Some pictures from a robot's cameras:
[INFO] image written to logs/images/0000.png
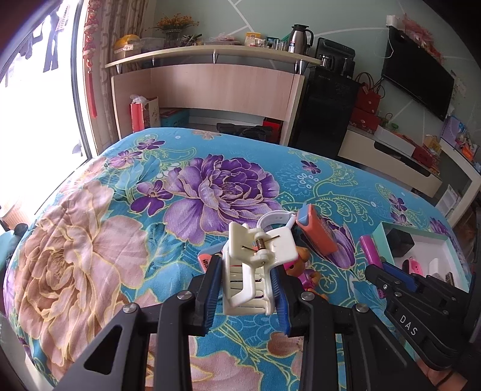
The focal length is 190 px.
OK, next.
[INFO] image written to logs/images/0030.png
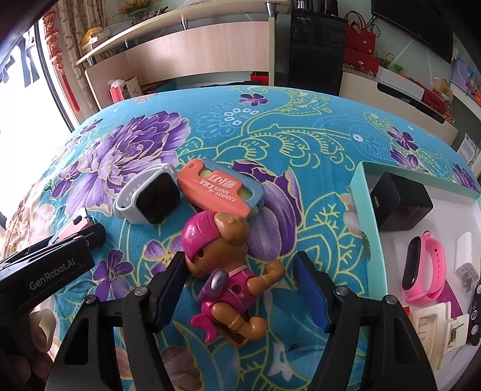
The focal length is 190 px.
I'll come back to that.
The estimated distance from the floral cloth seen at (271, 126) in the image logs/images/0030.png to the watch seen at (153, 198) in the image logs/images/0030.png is 6.0 inches.
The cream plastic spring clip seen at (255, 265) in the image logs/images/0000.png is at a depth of 4.0 inches.
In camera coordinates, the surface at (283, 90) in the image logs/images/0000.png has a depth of 44.1 inches.
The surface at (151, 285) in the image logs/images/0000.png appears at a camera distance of 6.6 inches.
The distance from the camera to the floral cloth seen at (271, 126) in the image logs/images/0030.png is 7.9 inches.
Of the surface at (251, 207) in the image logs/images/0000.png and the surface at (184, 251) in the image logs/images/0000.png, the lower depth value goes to the surface at (184, 251) in the image logs/images/0000.png.
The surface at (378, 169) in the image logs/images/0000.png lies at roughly 47.1 inches from the camera.
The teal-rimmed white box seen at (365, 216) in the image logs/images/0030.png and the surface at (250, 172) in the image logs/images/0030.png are 4.1 inches apart.
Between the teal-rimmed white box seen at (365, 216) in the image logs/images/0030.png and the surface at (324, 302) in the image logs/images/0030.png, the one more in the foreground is the surface at (324, 302) in the image logs/images/0030.png.
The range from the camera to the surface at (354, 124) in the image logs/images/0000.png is 46.1 inches.
